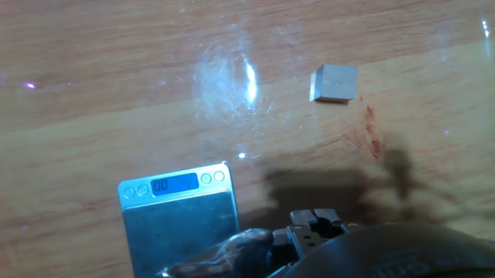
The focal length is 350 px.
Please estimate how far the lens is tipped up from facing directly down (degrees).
Around 1 degree.

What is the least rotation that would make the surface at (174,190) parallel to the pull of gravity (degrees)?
Around 83 degrees.

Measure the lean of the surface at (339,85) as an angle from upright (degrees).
Around 89 degrees.

